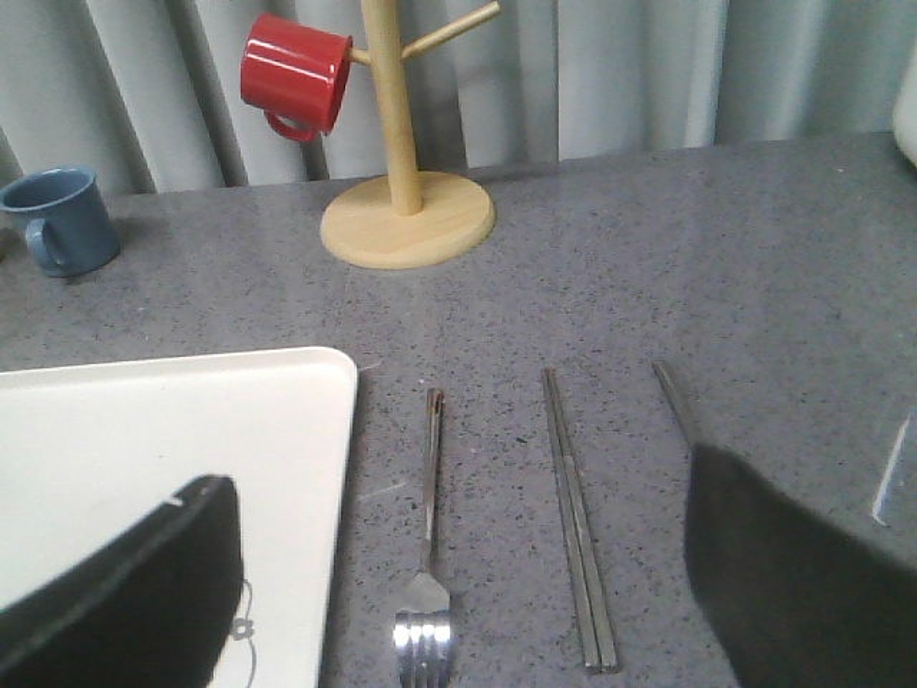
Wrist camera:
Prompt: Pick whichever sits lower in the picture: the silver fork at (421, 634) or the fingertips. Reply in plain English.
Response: The silver fork at (421, 634) is lower in the picture.

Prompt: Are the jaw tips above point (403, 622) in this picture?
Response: Yes.

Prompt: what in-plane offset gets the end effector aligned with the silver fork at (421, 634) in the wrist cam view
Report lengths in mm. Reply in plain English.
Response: 18 mm to the left and 165 mm down in the end effector's frame.

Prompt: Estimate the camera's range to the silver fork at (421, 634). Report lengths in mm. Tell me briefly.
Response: Its depth is about 313 mm.

